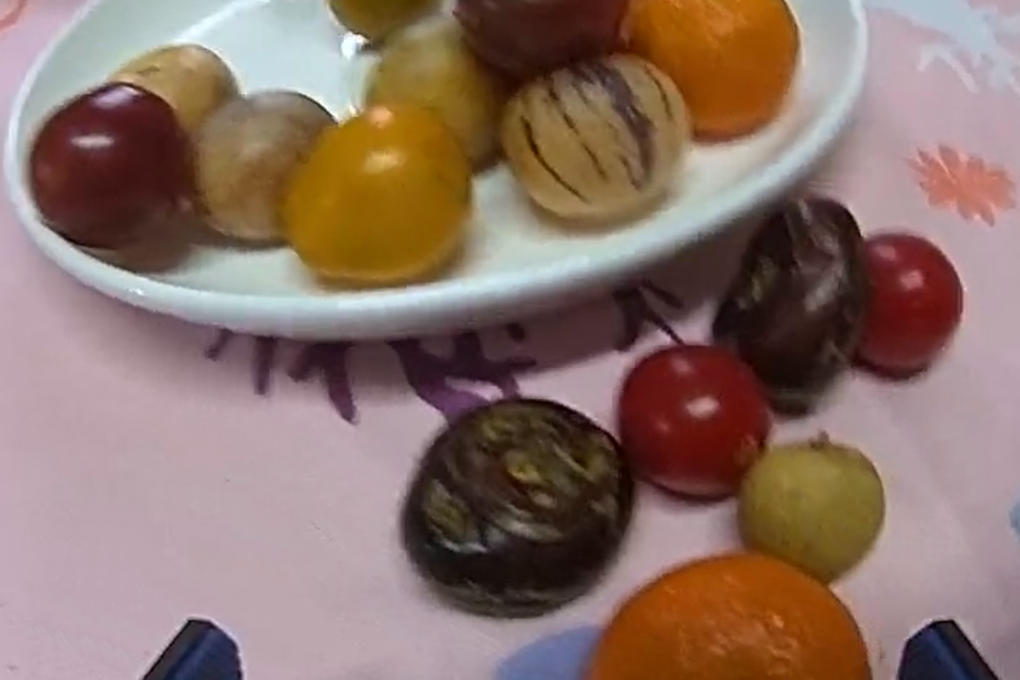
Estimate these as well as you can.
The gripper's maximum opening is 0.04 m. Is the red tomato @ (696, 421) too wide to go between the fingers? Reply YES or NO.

NO

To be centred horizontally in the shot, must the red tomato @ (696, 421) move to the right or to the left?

Left

